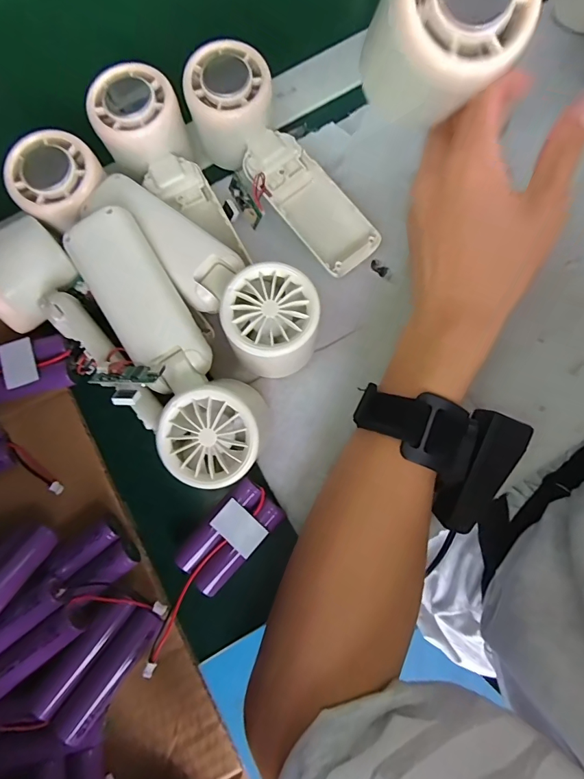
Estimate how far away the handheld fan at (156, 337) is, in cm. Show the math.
Edges: (70, 230), (243, 477)
Physical size ≈ 17.8 cm
Size in the image = √((243 − 70)² + (477 − 230)²) = 302 px
Focal length ≈ 410 px
Distance from the camera = focal length × physical size ÷ size in the image = 410 × 17.8 ÷ 302 = 24.2 cm
